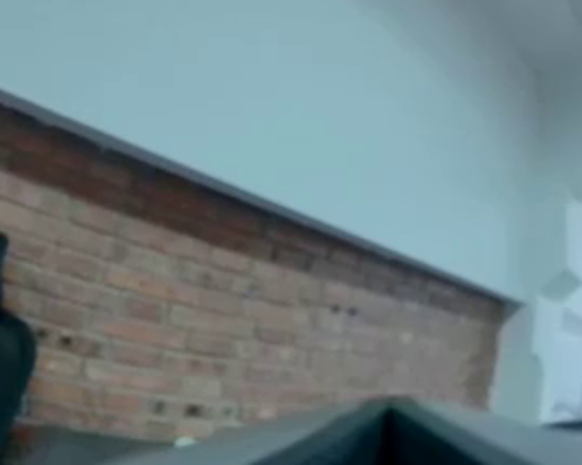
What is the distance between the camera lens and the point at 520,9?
1.404 metres

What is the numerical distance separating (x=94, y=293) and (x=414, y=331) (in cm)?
104.3

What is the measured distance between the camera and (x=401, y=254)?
3.260ft

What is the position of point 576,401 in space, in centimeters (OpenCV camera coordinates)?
(210.1, 134.0, 169.7)

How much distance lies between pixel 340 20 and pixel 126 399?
4.046 ft

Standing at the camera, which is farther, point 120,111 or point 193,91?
point 193,91

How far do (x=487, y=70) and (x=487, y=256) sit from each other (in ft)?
3.365

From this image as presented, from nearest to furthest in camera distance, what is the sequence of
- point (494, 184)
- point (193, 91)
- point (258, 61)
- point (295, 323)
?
1. point (193, 91)
2. point (258, 61)
3. point (295, 323)
4. point (494, 184)

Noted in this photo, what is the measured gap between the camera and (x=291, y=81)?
0.863 metres

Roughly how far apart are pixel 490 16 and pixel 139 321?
90.24 inches

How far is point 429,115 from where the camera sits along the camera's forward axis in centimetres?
112.6

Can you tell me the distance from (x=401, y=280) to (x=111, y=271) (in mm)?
918

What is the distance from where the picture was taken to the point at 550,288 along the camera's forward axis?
1349 millimetres

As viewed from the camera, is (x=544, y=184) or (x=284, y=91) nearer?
(x=284, y=91)

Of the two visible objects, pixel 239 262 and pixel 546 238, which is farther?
pixel 546 238

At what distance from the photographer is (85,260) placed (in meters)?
0.731

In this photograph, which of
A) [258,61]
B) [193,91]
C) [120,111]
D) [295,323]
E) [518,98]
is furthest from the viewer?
[518,98]

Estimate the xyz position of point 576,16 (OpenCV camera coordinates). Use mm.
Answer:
(1620, -1365, 1261)

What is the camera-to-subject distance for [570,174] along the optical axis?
1.384 meters

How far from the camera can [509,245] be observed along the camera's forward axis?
52.53 inches

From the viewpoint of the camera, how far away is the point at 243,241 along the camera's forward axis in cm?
90.2

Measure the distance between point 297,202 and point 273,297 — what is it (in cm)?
28.0

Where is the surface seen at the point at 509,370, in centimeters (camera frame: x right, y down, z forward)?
(108.5, 73.2, 134.2)
